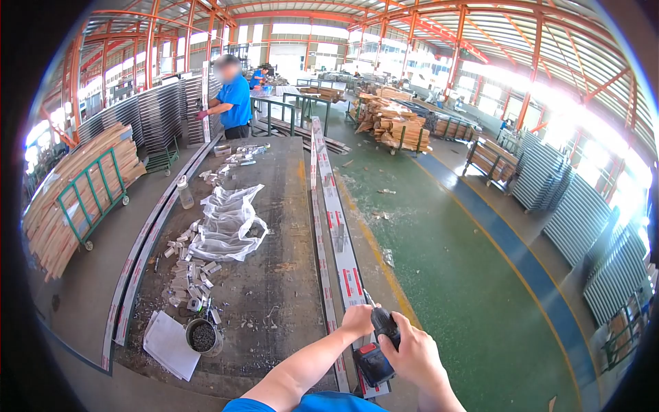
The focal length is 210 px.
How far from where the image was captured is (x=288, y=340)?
2.388ft

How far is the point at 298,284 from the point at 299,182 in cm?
92.5

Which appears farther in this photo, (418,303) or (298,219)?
(418,303)

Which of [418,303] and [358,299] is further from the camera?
[418,303]

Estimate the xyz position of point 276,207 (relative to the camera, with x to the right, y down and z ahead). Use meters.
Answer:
(-0.451, -0.051, 1.362)

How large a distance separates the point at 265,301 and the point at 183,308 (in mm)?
427

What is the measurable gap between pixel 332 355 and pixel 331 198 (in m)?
0.751

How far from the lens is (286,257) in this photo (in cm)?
106.3

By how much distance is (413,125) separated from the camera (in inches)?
188.46

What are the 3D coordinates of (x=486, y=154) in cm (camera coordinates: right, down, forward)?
(451.4, -193.8, 540.1)

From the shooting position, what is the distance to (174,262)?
87.3cm

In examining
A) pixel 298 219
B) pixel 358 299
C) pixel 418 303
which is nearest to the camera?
pixel 358 299

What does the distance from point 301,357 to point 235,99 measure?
8.877 ft

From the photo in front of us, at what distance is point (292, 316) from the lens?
81.7 centimetres

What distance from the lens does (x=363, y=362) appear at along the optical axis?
0.428 metres

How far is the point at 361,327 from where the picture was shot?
20.20 inches

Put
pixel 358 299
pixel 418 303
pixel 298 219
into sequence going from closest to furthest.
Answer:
pixel 358 299
pixel 298 219
pixel 418 303

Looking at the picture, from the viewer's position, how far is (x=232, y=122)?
2193 millimetres

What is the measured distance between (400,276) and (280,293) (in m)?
1.532

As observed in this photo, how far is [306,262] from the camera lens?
3.442ft

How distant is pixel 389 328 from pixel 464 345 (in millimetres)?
1973

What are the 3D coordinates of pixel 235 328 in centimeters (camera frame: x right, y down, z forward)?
(-46.0, 48.0, 70.7)
